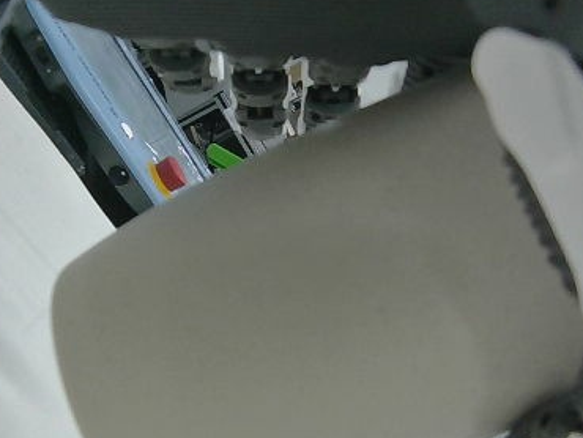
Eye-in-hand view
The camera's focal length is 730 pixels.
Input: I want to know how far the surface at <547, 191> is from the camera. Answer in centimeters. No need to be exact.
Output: 8 cm.
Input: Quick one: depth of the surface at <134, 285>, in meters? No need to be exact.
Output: 0.13 m.
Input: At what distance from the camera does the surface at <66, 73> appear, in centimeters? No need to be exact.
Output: 55 cm.
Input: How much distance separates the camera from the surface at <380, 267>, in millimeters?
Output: 115 mm.
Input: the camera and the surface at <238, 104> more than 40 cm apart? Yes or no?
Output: No.
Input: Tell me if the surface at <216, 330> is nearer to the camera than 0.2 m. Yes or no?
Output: Yes.
